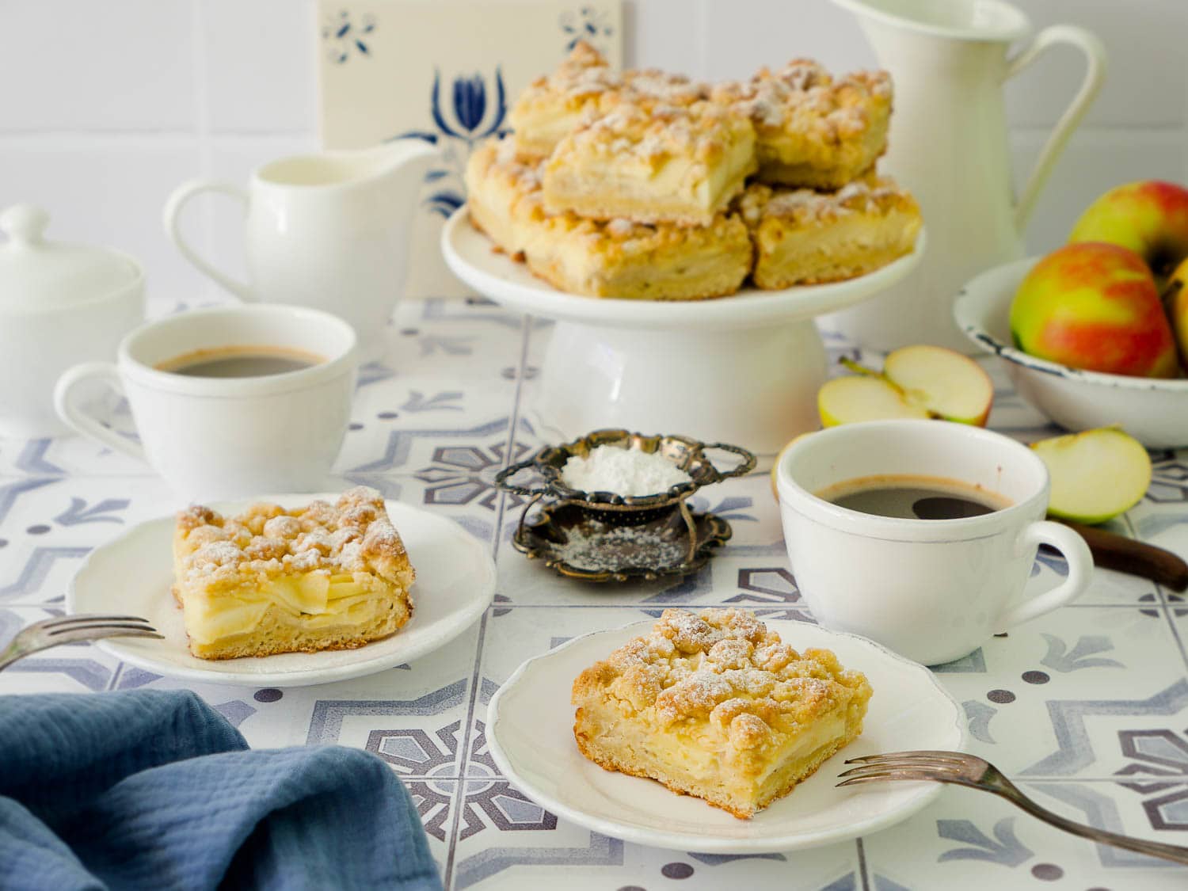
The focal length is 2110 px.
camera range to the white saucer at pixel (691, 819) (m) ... 0.691
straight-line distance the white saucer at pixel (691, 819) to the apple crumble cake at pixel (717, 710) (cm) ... 3.7
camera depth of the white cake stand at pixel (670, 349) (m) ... 0.948
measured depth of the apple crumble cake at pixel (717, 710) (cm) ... 69.5
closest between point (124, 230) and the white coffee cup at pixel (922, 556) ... white coffee cup at pixel (922, 556)
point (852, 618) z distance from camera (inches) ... 30.8
